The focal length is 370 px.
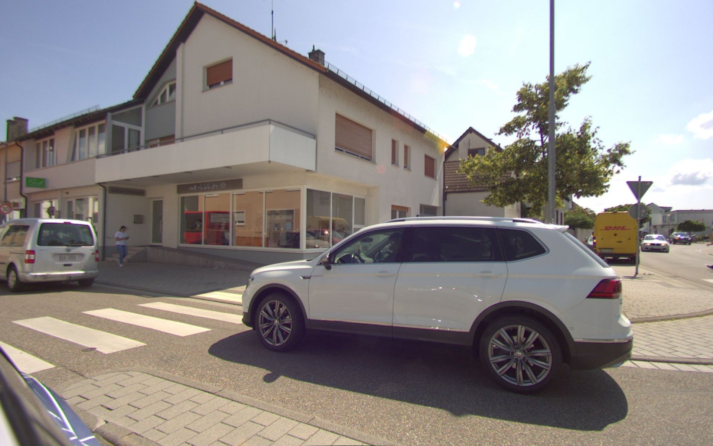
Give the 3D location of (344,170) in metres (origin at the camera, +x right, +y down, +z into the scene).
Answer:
(-0.26, -1.90, 14.22)

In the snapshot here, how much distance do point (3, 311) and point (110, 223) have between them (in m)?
12.0

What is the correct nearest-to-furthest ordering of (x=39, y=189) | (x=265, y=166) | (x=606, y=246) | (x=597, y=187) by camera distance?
1. (x=606, y=246)
2. (x=597, y=187)
3. (x=265, y=166)
4. (x=39, y=189)

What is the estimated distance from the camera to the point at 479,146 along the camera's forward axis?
3117cm

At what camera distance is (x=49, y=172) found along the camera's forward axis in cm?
1979

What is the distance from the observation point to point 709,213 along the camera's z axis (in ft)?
234

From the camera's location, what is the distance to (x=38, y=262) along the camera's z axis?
8.61m

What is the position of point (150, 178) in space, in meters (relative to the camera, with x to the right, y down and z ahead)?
(-8.36, -1.73, 15.43)

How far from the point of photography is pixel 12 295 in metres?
8.50

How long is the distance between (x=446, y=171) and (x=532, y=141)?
1708 cm

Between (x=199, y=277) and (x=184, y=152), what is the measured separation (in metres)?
4.53

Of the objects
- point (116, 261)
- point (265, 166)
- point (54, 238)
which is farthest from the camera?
point (116, 261)

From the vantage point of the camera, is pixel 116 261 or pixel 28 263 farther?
pixel 116 261

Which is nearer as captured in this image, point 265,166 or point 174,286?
point 174,286

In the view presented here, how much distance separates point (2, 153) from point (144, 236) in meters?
15.2

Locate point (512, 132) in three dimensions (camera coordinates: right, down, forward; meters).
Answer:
(3.95, -2.12, 9.04)

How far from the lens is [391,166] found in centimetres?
1760

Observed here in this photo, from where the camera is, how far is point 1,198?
80.7 feet

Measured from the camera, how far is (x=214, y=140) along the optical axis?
12.4 meters

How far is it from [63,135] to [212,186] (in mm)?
10690

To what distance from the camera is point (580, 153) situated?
7.49 meters

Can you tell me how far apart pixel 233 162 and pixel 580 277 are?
10548 millimetres

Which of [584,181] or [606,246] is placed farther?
[584,181]
